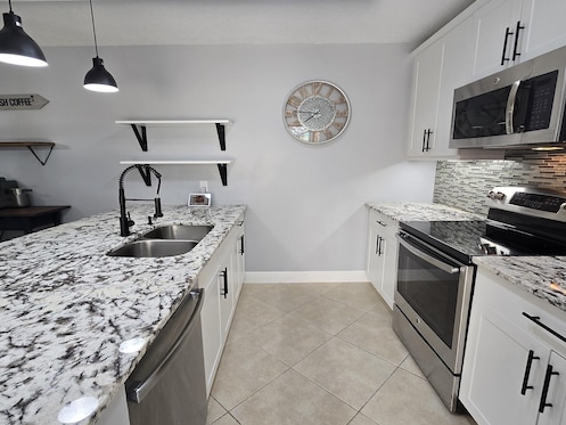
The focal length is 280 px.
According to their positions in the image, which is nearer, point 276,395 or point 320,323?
point 276,395

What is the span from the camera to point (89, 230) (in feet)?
5.57

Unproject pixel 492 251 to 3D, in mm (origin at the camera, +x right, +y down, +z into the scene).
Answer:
(1062, 196, 1442)

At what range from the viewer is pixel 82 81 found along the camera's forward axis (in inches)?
102

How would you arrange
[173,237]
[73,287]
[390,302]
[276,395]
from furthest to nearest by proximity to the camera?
[390,302]
[173,237]
[276,395]
[73,287]

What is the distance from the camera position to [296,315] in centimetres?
241

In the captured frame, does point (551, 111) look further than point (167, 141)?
No

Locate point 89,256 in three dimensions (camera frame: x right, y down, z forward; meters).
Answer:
(-0.90, 0.20, 1.25)

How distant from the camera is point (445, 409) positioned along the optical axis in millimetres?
1552

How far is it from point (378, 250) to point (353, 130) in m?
1.19

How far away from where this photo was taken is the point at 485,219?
2.13 metres

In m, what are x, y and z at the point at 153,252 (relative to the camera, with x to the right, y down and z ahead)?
(-0.82, 0.25, 1.70)

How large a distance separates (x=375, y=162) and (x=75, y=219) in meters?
3.15

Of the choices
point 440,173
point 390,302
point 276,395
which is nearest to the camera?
point 276,395

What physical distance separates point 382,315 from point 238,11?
2.68 meters

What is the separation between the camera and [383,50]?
2621 mm

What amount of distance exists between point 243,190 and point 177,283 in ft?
6.20

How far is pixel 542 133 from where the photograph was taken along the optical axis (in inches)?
50.6

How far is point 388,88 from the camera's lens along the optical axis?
8.83 ft

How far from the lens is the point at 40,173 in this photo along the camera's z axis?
2.71m

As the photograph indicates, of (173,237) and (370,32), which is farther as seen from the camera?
(370,32)

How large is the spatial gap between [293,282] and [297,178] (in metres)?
1.12

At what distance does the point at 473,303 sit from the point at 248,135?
2.21 metres
